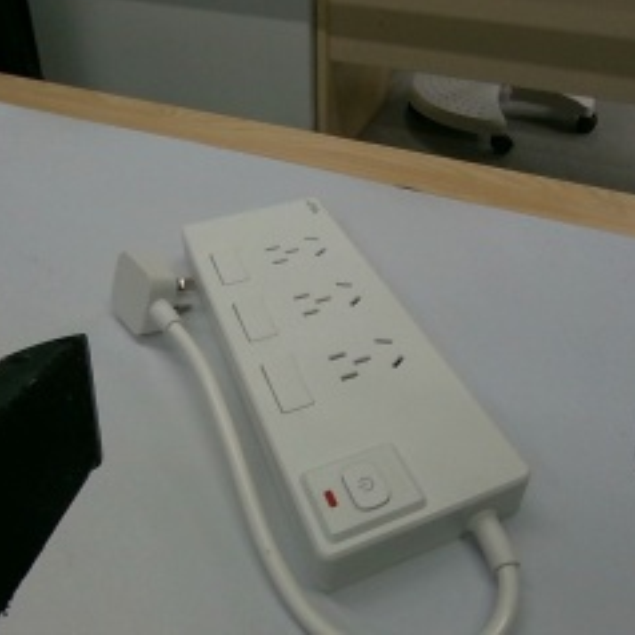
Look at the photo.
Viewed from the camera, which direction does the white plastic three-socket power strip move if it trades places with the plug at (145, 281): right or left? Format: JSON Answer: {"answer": "left"}
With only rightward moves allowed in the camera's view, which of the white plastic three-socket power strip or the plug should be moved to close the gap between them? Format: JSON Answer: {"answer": "the plug"}
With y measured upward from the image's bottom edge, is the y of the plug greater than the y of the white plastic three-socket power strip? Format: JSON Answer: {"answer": "yes"}
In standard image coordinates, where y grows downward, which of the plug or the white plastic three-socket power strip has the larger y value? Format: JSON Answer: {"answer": "the white plastic three-socket power strip"}
